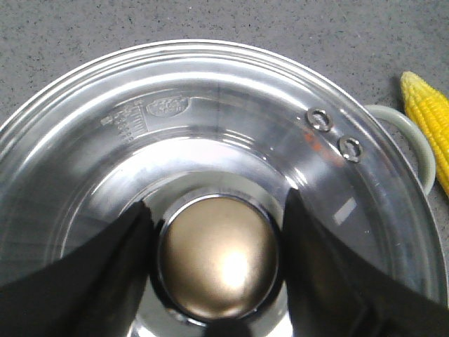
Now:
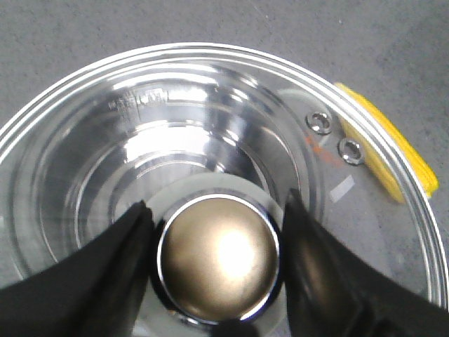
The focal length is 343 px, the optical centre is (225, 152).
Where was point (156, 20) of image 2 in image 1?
out of view
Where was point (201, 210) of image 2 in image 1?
moved
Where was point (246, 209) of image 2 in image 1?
moved
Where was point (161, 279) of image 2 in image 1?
moved
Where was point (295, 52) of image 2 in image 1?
[357, 26]
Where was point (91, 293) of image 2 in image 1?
on the gripper
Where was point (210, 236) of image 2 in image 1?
moved
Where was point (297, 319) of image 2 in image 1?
on the gripper
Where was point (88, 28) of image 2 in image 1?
out of view
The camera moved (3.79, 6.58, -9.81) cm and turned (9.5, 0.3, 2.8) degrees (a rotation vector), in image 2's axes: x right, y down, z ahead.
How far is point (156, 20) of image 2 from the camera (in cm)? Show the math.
Same point in image 1: out of view, so can't triangulate
Estimated depth ≈ 51.7 cm
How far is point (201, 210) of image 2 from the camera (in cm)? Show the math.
Same point in image 1: it moved, so can't triangulate
Estimated depth ≈ 11.1 cm
